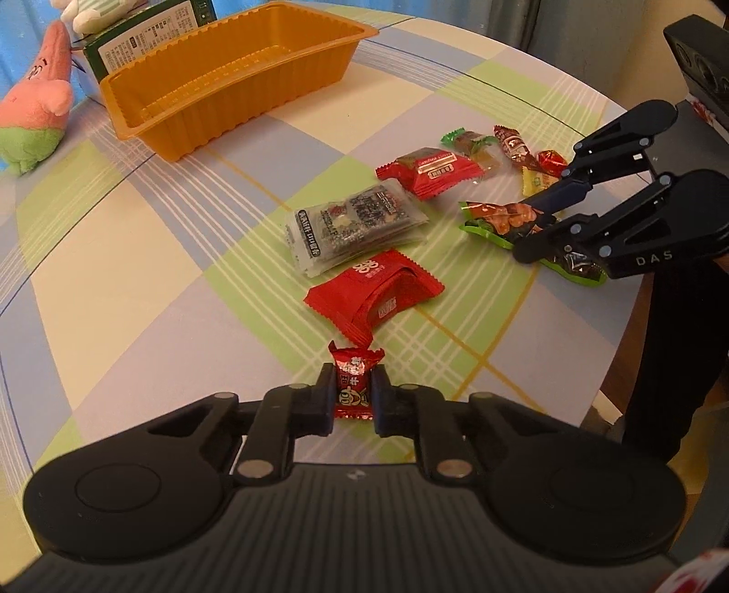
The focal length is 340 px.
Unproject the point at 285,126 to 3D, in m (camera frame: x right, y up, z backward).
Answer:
(-0.066, 0.152, -0.291)

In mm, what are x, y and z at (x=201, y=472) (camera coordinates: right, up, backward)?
(-30, -36, -55)

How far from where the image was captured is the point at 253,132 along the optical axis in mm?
289

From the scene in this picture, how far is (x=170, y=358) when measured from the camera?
0.616 feet

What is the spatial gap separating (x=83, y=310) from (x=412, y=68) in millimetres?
424

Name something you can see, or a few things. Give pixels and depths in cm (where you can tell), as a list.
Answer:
- red packet (374, 292): 17.5 cm
- clear grey packet (356, 227)
- small red twist-wrapped candy (354, 383): 14.5 cm
- orange tray (227, 98): 24.8 cm

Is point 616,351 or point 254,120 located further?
point 254,120

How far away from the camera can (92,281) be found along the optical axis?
0.217m

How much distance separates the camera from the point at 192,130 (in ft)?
0.835

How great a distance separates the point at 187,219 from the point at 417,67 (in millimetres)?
315

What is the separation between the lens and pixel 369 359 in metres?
0.153

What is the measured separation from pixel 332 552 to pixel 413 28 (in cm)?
59.5

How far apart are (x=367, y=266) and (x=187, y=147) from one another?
21.6 centimetres

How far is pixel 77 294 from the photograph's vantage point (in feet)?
0.695

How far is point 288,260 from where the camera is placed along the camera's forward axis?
0.219 metres

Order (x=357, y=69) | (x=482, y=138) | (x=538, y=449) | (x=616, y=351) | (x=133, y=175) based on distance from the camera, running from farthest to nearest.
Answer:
(x=357, y=69)
(x=133, y=175)
(x=482, y=138)
(x=616, y=351)
(x=538, y=449)

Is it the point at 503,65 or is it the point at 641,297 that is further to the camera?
the point at 503,65

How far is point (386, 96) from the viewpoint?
31.1 centimetres
